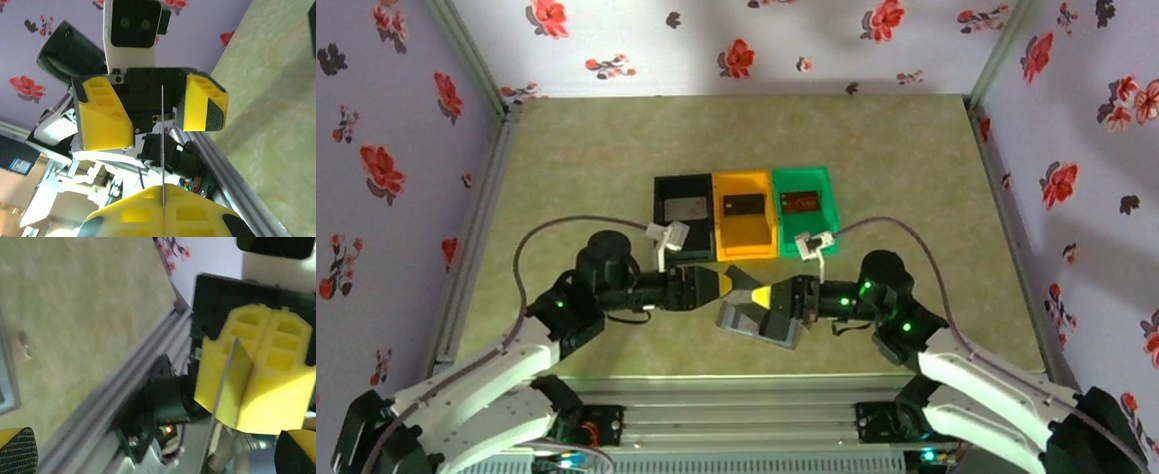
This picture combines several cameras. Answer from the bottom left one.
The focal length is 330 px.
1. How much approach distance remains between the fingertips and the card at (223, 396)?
1.2 in.
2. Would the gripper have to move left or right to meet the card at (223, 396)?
Right.
